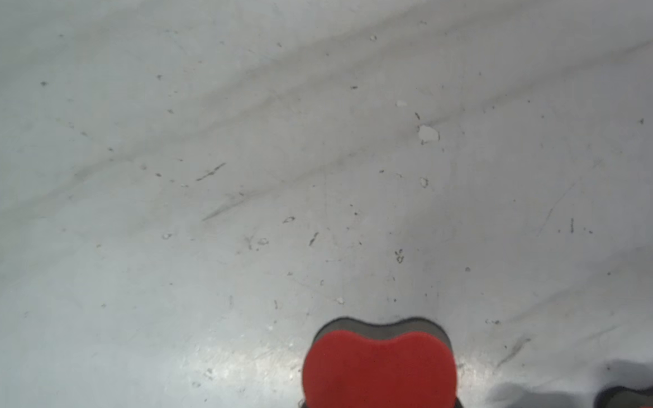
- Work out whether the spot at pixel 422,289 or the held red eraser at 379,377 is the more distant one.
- the spot at pixel 422,289
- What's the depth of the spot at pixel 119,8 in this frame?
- 0.170 metres
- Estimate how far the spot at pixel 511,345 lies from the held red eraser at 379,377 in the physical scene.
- 0.090 metres
